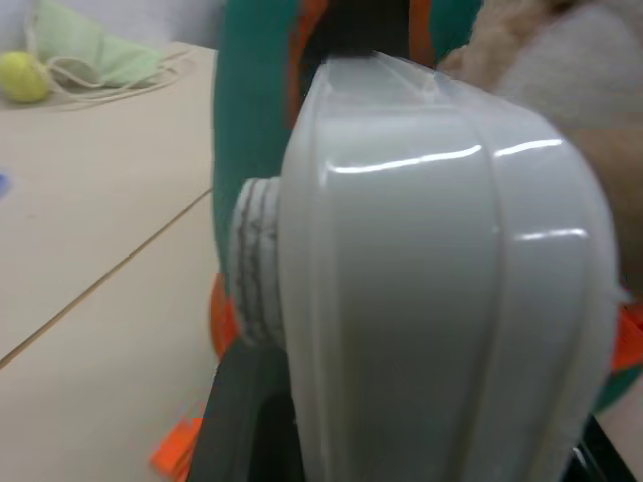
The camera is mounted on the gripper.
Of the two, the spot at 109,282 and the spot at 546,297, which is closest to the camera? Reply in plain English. The spot at 546,297 is nearer.
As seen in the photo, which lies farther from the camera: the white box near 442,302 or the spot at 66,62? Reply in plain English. My answer is the spot at 66,62.
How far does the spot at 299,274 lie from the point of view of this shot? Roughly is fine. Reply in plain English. Roughly 2 in from the viewpoint.
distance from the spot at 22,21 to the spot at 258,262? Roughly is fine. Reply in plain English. Roughly 26 in in a straight line.
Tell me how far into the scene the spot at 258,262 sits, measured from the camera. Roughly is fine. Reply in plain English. Looks like 2 in.
